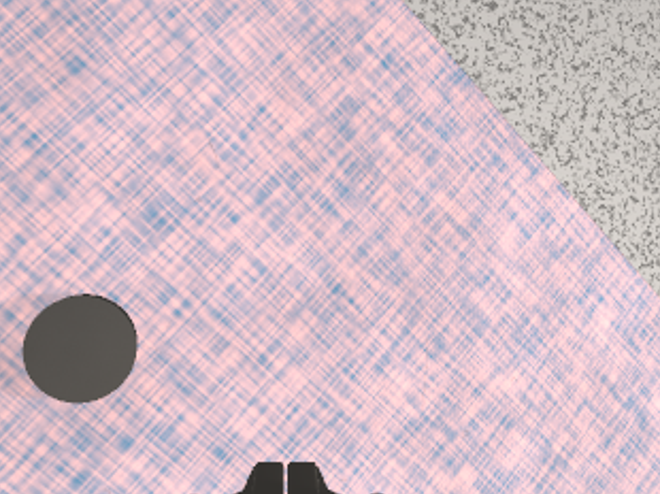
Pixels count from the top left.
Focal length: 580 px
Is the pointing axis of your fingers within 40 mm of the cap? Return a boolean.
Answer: false
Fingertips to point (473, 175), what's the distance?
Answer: about 165 mm
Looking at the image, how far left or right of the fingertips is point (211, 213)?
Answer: left by 29 mm
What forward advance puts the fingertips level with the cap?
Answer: about 50 mm
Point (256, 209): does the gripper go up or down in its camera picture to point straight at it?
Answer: up
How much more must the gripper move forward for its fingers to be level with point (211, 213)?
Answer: about 81 mm
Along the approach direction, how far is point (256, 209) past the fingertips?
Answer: about 85 mm
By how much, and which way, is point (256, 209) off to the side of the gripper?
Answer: left by 12 mm
